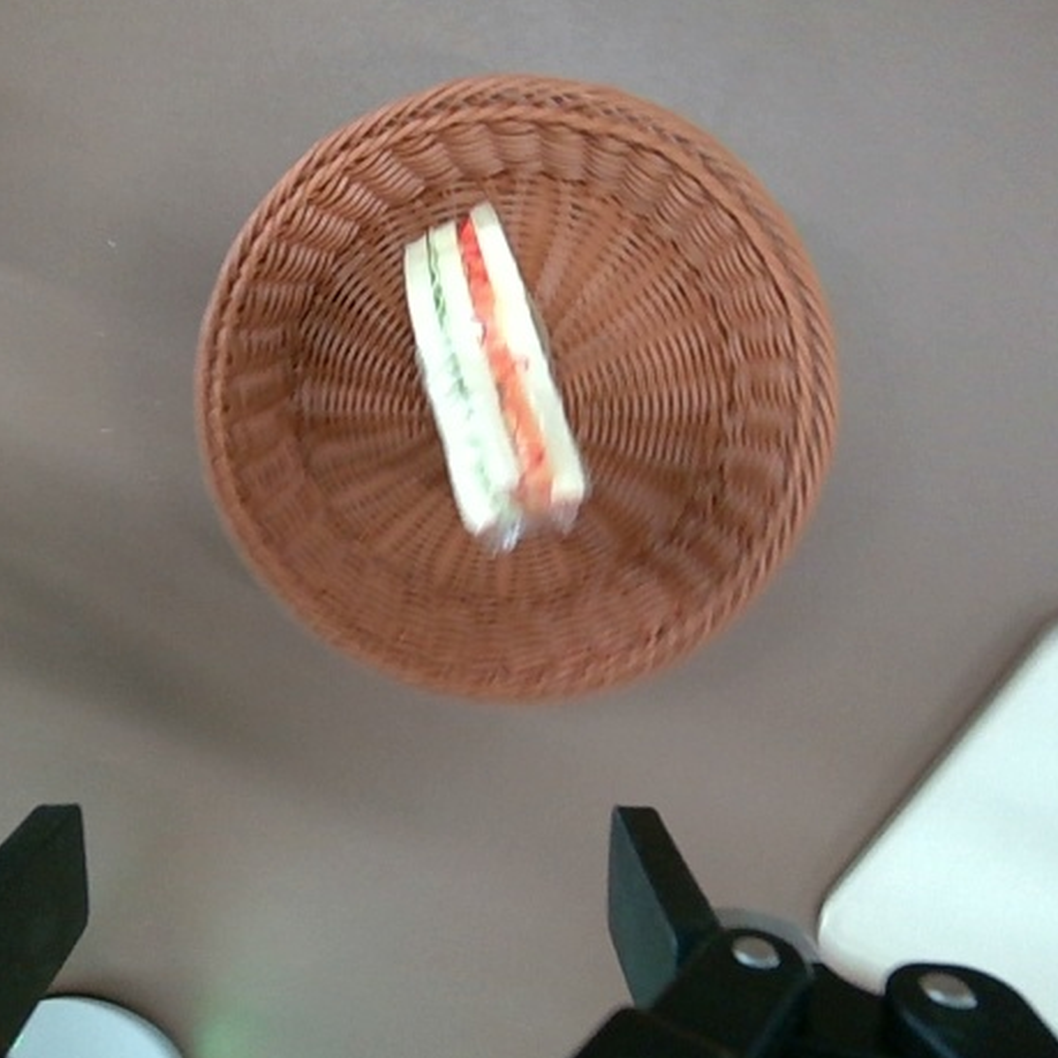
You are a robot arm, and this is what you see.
> If the image were mistakenly rotated a full 360 degrees, which side of centre would the tray located at [1015, 867] land on, left or right?
Right.
> Does a leftward nudge carry the basket located at [300, 547] away from the centre or toward the centre of the image?
Away from the centre.
> If the basket located at [300, 547] were pushed to the right in the image, would it end up nearer the photo's centre?
Yes.
